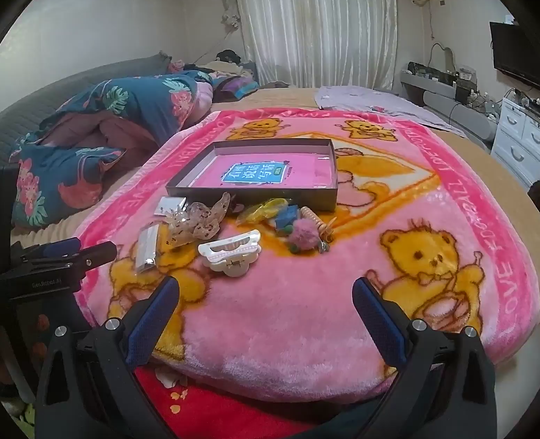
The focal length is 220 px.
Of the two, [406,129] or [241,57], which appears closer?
[406,129]

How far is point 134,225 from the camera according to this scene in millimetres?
342

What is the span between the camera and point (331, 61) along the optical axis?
82.93 inches

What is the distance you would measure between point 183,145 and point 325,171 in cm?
48.7

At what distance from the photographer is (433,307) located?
0.179m

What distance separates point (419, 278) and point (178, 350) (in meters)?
0.306

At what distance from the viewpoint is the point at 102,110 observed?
46.2cm

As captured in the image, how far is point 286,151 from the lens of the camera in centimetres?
50.2

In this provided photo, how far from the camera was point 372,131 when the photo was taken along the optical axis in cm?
61.6

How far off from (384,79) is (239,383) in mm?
3258

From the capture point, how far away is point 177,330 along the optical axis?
21.4 centimetres

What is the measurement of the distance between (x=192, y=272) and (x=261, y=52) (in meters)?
2.964

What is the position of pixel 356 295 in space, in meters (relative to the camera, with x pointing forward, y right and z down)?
(0.108, 0.049, 0.043)

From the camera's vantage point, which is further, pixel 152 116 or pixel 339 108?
pixel 339 108

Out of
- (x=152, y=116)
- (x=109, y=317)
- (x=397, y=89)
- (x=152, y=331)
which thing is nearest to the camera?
(x=152, y=331)

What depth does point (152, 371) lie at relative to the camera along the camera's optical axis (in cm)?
24.6

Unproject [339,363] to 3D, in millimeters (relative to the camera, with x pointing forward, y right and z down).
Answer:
(174, 72, 146)

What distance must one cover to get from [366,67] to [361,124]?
93.22 inches

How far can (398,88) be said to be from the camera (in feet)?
7.165

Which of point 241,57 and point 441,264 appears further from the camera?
point 241,57

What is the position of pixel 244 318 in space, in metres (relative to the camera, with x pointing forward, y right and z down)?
(0.212, -0.027, 0.106)

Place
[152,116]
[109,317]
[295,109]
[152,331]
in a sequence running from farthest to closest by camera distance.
[295,109] → [152,116] → [109,317] → [152,331]

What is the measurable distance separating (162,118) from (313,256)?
0.650 metres
